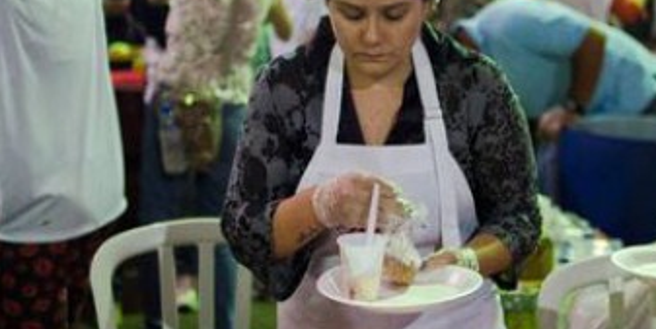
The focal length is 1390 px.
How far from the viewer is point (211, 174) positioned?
585cm

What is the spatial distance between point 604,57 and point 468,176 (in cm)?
290

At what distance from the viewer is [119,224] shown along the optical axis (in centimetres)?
677

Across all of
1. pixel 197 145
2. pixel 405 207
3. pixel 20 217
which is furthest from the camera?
pixel 197 145

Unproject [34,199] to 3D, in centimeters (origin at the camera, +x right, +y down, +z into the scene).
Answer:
(-93, 11, 440)

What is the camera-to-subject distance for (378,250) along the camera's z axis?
261cm

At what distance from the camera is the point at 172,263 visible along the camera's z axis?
3.73 meters

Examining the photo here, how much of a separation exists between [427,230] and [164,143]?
117 inches

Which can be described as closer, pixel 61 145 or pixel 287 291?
pixel 287 291

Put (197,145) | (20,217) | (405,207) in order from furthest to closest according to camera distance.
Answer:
(197,145) > (20,217) > (405,207)

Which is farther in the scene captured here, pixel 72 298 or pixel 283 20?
pixel 283 20

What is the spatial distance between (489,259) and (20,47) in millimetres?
2006

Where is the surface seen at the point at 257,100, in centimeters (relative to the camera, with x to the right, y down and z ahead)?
(-15, -14, 303)

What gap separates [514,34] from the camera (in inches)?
222

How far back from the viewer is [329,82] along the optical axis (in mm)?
2989

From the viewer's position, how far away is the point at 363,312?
2.97 meters

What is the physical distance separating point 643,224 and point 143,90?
2.74m

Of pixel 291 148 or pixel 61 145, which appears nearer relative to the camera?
pixel 291 148

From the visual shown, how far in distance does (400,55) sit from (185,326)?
4.11 m

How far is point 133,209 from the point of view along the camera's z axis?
6.95 metres

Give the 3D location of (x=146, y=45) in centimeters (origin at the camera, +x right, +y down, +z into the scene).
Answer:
(-94, -62, 724)

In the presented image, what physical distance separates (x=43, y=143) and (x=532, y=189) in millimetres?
1934

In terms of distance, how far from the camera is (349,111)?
119 inches
